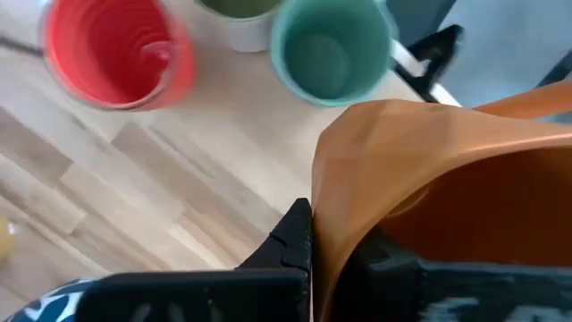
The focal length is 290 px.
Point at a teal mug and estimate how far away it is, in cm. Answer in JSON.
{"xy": [334, 35], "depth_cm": 28.1}
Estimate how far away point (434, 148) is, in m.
0.069
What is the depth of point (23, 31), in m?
0.320
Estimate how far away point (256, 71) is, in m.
0.299
